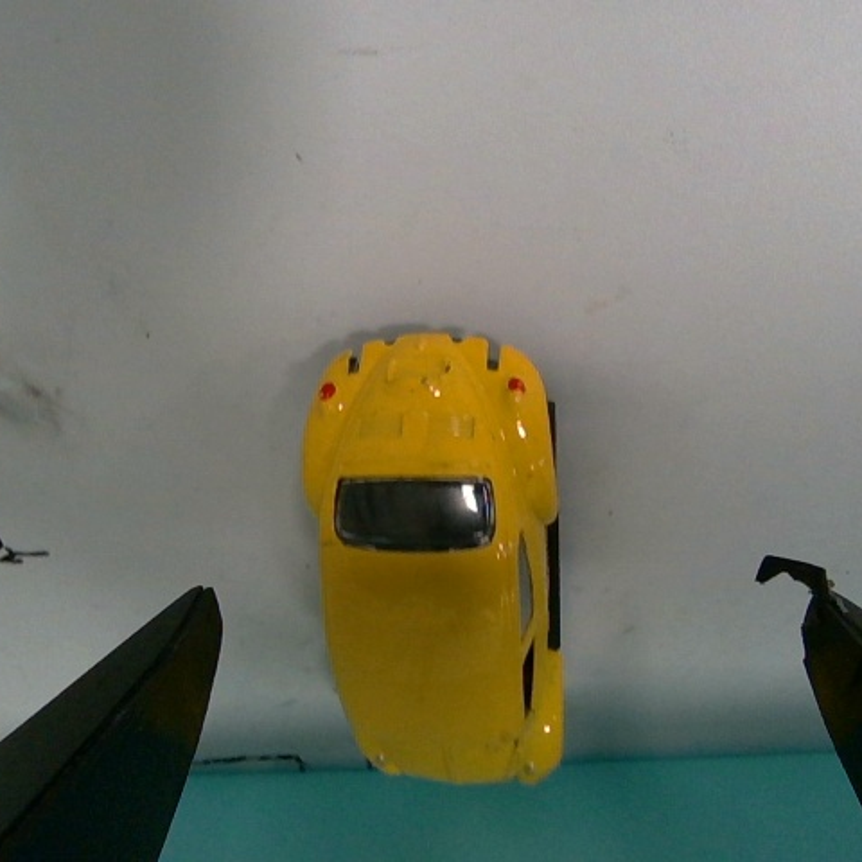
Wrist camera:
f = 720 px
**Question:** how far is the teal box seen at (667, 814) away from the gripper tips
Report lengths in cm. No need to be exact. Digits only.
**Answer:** 10

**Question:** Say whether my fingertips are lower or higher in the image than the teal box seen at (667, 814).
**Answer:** higher

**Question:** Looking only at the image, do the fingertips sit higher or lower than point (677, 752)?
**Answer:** higher

